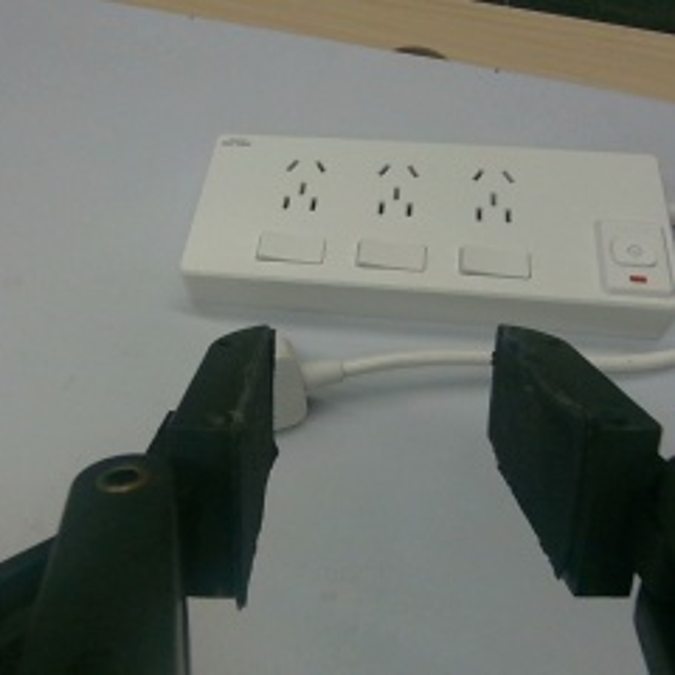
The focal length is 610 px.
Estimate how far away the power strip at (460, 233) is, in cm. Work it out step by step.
Real size ≈ 21.0 cm
Edge pixels: (195, 216), (672, 248)
Size in the image = √((672 - 195)² + (248 - 216)²) = 478 px
Depth = focal length × real size / size in the image = 610 × 21.0 / 478 = 26.8 cm
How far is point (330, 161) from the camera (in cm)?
29.5
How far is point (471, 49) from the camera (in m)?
0.401
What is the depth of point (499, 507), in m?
0.235
